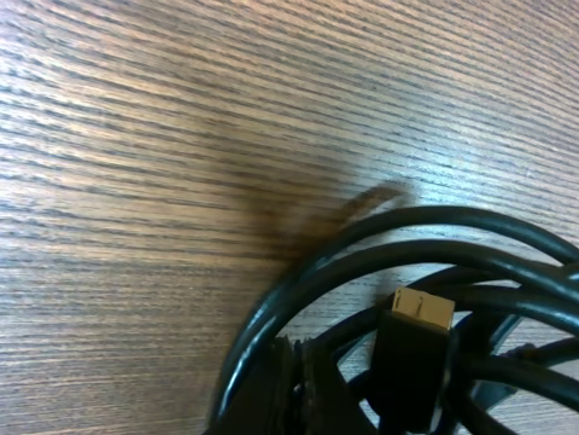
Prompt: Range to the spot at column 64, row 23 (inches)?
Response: 3.0 in

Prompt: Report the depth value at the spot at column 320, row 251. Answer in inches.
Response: 4.2 in

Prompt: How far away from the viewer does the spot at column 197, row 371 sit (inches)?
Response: 4.2 in

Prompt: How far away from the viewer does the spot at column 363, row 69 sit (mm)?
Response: 102 mm

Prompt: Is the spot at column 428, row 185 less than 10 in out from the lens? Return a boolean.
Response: True

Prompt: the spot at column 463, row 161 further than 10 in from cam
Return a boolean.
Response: False

